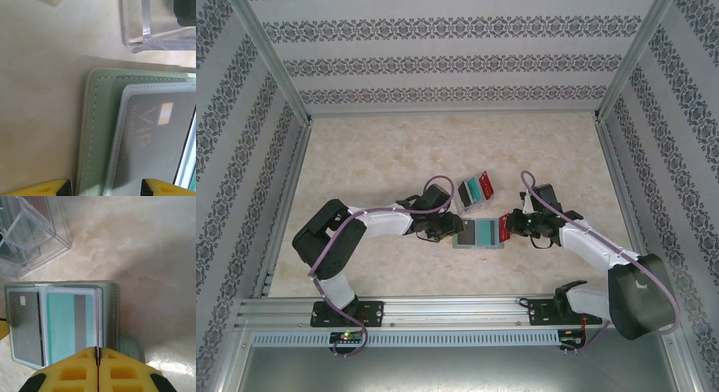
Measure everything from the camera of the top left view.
[INFO] lateral and vertical gripper move to the dark grey card seen at (155, 136) (centimeters): right 2.5, then up 1.5
[INFO] claw alignment to the grey-green card holder seen at (96, 141) (centimeters): left 0.4, then up 2.2
[INFO] the grey-green card holder seen at (96, 141) depth from viewpoint (centimeters): 8.7
